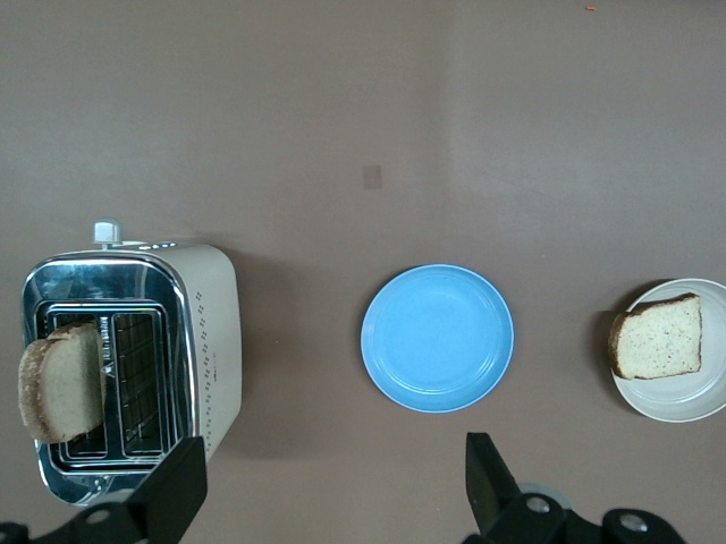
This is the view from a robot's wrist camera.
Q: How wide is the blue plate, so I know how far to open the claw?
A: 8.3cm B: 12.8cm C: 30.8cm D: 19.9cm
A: D
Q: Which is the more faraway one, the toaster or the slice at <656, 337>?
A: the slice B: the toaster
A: A
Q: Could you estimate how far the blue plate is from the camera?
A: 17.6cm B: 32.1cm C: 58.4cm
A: C
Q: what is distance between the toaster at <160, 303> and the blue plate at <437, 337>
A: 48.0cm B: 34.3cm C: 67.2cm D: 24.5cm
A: B
